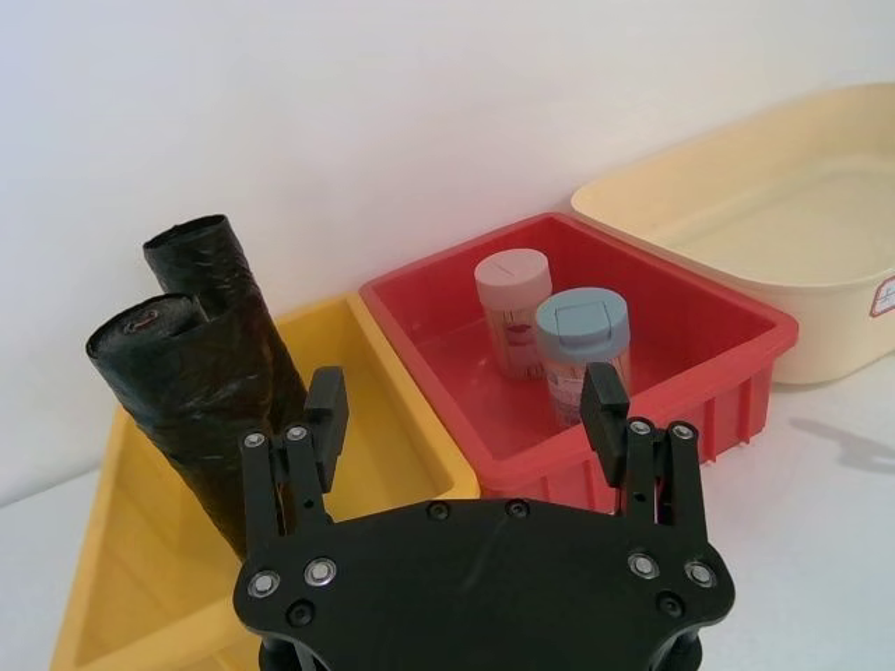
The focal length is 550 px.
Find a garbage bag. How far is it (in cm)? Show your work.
Pixel: (179, 406)
Endpoints: (161, 450), (273, 366)
Span in pixels = √((273 − 161)² + (450 − 366)²) = 140 px
Actual span ≈ 5.9 cm
Distance from the camera = focal length × actual span / span in pixels = 550 × 5.9 / 140 = 23.2 cm
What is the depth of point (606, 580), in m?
0.10
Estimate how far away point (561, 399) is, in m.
0.32
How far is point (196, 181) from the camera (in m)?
0.36
